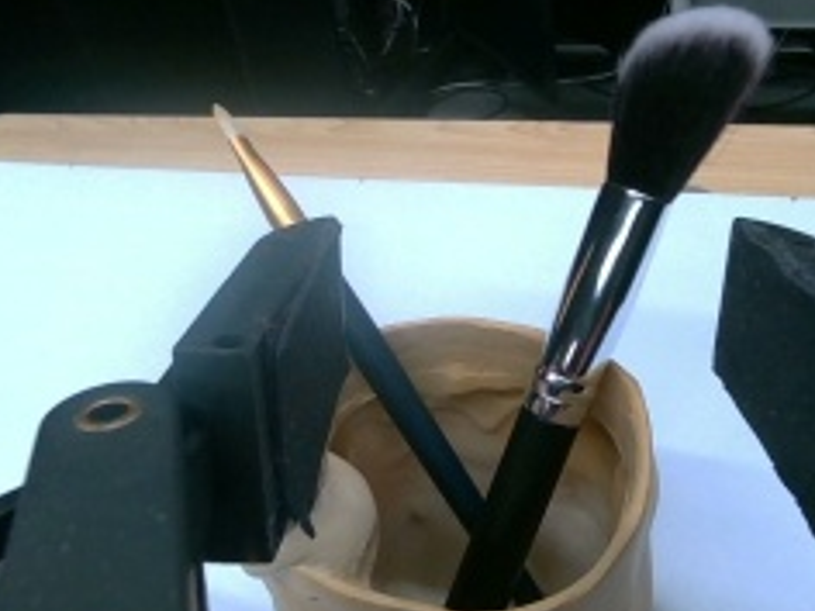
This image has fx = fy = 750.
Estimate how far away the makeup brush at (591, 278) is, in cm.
14.3
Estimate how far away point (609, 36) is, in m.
1.703
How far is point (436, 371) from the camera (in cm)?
16.9
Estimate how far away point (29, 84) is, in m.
1.351
